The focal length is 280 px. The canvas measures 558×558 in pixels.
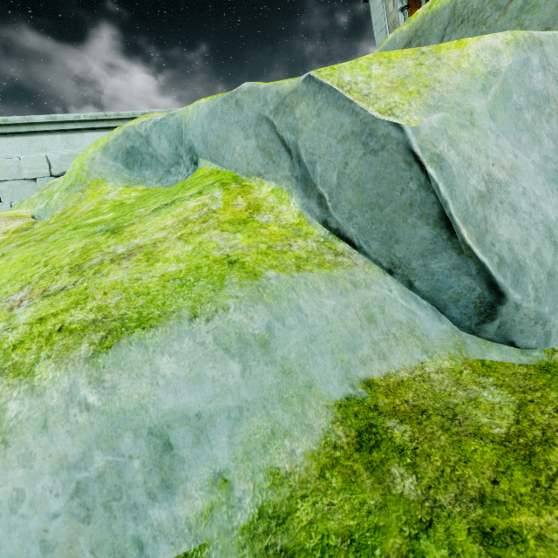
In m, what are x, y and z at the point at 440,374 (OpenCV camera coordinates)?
(0.82, 0.48, 1.42)

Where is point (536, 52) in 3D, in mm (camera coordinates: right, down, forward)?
(1359, -1193, 1472)

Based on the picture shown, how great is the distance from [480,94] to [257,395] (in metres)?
1.80

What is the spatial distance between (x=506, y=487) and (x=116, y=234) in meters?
2.40

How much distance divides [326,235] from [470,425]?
3.96ft

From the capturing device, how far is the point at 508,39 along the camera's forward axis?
4.81ft

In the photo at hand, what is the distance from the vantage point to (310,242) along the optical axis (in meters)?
1.72

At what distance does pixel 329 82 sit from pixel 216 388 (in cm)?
178

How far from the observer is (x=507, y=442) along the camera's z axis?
105cm

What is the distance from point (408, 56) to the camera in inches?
67.2

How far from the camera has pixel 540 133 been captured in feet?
4.65

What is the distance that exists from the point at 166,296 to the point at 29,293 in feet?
2.73

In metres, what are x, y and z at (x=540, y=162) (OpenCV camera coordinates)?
(1.31, -0.58, 1.40)

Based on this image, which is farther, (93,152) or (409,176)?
(93,152)

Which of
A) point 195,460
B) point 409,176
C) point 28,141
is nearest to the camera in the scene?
point 195,460

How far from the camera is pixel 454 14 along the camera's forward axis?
10.4 ft

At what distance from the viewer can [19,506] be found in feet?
2.78

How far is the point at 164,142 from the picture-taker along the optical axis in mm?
3496

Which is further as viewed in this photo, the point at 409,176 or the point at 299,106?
the point at 299,106

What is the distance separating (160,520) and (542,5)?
4.44m

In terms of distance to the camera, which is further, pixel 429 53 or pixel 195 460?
pixel 429 53

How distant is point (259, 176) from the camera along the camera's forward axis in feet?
7.84

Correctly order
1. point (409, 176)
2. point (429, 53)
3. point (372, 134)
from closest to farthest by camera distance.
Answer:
point (409, 176) → point (372, 134) → point (429, 53)
